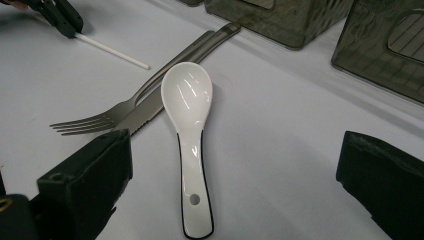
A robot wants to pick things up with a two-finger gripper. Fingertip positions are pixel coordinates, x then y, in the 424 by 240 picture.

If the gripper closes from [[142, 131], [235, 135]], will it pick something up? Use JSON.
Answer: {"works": true}

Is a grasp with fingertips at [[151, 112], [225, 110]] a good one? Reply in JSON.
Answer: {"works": true}

